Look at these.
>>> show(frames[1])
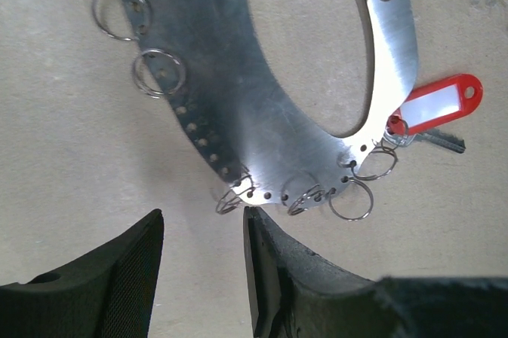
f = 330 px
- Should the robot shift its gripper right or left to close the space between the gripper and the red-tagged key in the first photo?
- right
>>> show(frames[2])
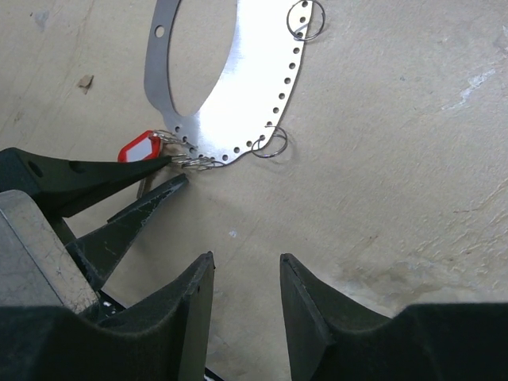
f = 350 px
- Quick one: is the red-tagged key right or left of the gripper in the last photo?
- left
